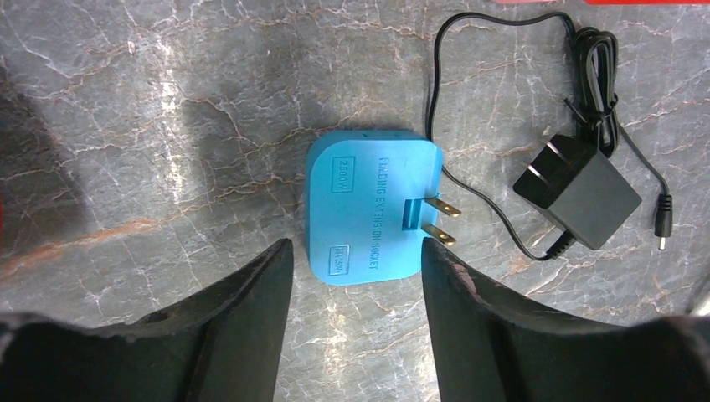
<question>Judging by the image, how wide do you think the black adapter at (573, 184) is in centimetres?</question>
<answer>3.6</answer>
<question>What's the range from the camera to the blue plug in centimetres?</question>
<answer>13.9</answer>
